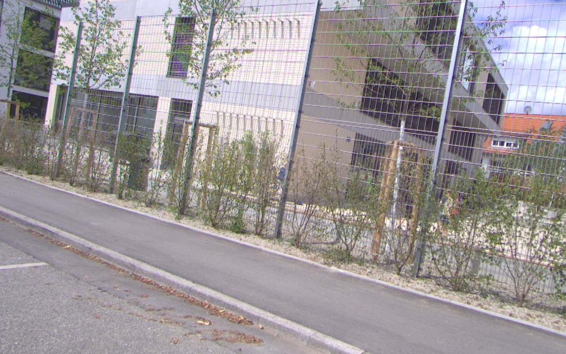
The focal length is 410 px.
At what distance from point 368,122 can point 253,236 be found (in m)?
13.6

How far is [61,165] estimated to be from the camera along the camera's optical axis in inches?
444

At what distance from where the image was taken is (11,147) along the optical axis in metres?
13.2

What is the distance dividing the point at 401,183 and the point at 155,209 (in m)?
5.42

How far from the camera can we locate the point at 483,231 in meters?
5.09

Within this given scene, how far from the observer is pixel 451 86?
18.0 feet

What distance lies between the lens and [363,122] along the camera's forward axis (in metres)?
19.0

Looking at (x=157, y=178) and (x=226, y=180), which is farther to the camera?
(x=157, y=178)

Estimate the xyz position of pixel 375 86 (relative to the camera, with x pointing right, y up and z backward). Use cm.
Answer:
(142, 135, -624)

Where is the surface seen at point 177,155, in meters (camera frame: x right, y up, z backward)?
(-2.19, 0.45, -8.93)

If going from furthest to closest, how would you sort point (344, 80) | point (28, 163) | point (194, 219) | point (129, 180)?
point (28, 163) → point (129, 180) → point (194, 219) → point (344, 80)

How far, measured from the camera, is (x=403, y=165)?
5.72 m

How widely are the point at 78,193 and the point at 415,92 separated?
26.1 feet

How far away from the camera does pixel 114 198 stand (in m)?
9.68

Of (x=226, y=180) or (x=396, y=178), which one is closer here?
(x=396, y=178)

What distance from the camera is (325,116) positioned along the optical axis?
16.4m

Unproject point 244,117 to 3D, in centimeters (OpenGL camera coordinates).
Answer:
(-146, 224, -1649)

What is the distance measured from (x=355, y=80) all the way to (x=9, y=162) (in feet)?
37.3

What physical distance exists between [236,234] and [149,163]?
2842 mm

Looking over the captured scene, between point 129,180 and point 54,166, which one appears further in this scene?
point 54,166

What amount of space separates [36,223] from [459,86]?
6803mm

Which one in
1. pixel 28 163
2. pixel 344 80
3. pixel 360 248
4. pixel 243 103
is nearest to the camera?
pixel 344 80

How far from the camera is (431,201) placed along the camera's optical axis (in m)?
5.43
